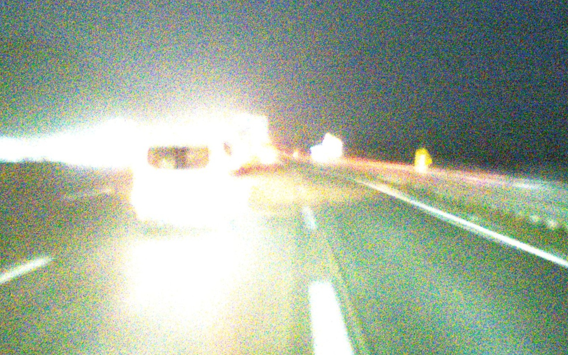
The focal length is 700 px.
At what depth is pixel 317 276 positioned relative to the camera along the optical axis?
28.8ft

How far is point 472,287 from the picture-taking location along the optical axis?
809 cm

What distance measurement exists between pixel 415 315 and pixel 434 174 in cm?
2051

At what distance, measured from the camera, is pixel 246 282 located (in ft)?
27.3

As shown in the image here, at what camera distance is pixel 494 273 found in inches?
366

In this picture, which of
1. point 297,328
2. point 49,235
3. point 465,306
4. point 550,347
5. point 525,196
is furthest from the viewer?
point 525,196

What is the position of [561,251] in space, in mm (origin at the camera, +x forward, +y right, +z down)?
(11066, 4450, 1130)

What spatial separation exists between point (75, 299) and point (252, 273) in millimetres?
2249

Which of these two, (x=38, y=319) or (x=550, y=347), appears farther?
(x=38, y=319)

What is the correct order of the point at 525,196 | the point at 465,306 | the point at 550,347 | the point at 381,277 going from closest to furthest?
the point at 550,347
the point at 465,306
the point at 381,277
the point at 525,196

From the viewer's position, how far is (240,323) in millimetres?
6465

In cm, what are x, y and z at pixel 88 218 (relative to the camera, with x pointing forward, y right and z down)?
(1120, -310, 62)

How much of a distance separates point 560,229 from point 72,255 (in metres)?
9.11

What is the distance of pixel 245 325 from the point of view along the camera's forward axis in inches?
249

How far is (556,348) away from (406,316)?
5.03 feet

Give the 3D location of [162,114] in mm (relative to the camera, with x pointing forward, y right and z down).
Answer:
(77151, -13401, -6681)

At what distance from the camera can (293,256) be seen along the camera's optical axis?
10.7 meters

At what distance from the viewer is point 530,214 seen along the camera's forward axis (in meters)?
15.4

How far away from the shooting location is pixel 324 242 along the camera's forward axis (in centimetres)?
1216

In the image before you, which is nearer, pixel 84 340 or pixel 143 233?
pixel 84 340

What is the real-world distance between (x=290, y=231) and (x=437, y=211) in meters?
7.50

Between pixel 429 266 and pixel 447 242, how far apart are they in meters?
3.23

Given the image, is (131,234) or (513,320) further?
(131,234)
